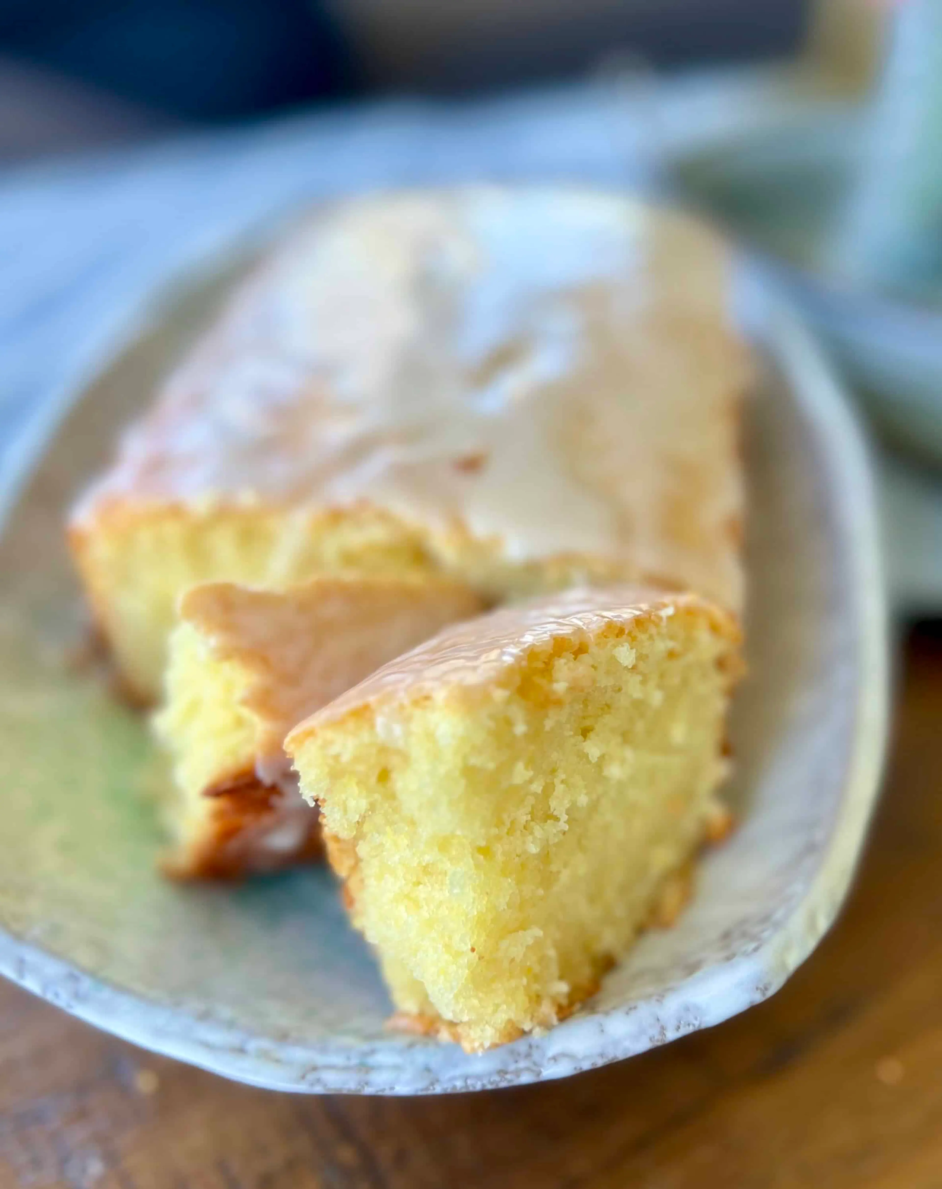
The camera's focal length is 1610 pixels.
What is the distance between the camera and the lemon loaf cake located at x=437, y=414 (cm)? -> 26.5
